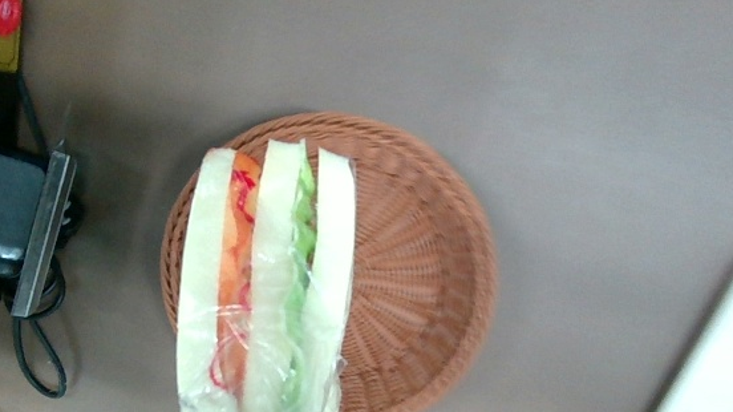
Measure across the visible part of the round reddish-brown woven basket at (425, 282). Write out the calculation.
True size: about 26.5 cm
Edge pixels: (327, 113), (443, 394)
Size in the image = sqrt((443 - 327)^2 + (394 - 113)^2) = 304 px
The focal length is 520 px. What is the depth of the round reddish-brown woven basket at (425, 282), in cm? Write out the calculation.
Depth = focal length * true size / size in the image = 520 * 26.5 / 304 = 45.3 cm
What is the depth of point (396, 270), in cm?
48.0
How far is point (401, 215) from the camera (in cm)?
46.6
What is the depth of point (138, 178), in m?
0.492
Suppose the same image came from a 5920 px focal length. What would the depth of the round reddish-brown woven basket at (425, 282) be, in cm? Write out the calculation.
Depth = focal length * true size / size in the image = 5920 * 26.5 / 304 = 516.1 cm
